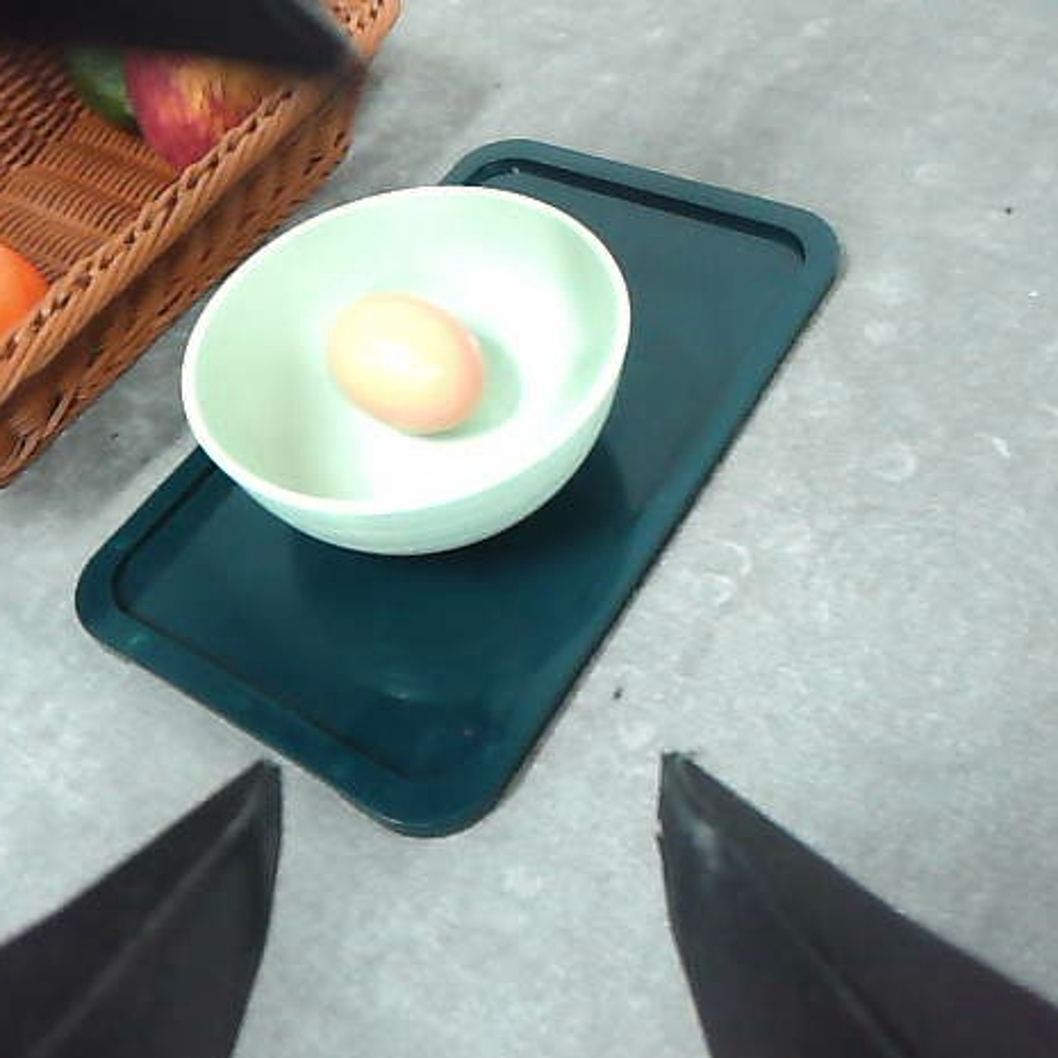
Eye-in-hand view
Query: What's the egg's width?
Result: 5.8 cm
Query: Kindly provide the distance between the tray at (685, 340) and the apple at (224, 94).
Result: 19.8 cm
